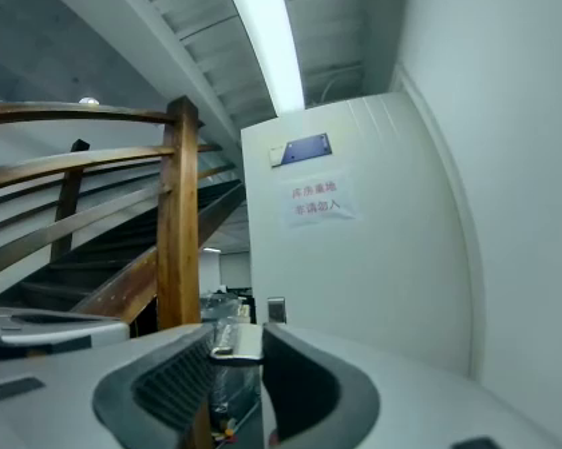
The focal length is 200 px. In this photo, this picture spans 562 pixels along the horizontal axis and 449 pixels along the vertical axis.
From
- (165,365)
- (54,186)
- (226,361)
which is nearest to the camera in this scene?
(165,365)

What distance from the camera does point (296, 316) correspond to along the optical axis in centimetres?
76.5

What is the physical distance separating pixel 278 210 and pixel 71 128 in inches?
87.26

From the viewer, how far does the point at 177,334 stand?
0.081m

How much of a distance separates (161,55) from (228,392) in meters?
2.115

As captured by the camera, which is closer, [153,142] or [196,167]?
[196,167]

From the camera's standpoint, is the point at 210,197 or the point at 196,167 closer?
the point at 196,167

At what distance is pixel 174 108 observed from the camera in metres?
1.003

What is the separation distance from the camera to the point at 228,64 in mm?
1086

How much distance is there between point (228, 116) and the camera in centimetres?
148.6

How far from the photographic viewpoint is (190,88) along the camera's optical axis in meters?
0.982

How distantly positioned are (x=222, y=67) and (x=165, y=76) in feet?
1.369

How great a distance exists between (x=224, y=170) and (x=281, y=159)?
0.904 m

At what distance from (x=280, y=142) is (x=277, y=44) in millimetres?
471

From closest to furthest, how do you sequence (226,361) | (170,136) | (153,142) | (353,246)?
(226,361) → (353,246) → (170,136) → (153,142)

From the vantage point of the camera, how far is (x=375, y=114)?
848 millimetres

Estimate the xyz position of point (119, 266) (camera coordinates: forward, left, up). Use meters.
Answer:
(0.727, 0.722, -0.199)

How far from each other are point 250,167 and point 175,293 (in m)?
0.673

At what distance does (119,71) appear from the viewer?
1.180m

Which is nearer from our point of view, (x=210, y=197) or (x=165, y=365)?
(x=165, y=365)

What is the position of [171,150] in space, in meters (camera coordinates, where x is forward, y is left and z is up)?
(0.905, 0.551, 0.390)

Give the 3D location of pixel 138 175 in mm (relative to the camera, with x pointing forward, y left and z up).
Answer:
(2105, 1771, 629)

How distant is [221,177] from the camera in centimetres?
298.7
